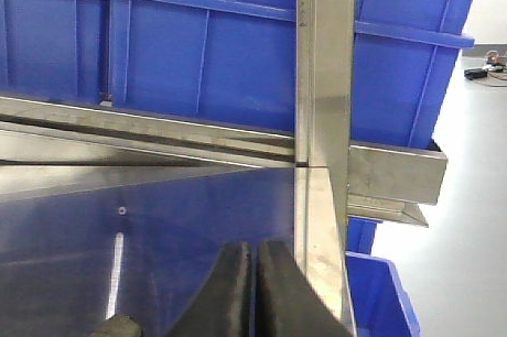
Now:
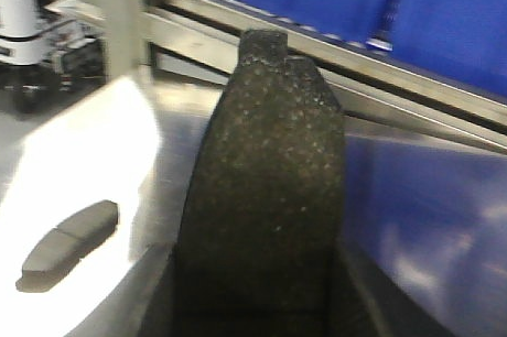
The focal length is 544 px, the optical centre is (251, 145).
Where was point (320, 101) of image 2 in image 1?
moved
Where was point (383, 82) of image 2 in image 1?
[104, 128]
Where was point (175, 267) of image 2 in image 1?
on the gripper
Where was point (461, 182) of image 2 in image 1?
[171, 193]
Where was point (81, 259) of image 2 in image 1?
out of view
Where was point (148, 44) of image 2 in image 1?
out of view
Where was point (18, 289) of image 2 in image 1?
out of view
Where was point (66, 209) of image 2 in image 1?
out of view
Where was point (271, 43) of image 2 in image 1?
moved
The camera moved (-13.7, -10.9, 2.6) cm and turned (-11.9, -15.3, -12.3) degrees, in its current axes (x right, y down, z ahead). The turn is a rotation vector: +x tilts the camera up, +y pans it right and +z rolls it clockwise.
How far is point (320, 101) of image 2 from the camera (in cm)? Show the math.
Match in image 1: it moved, so can't triangulate
Depth ≈ 11.8 cm
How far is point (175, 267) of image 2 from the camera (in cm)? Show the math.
Match in image 1: it moves with the camera, so can't triangulate
Depth ≈ 11.3 cm
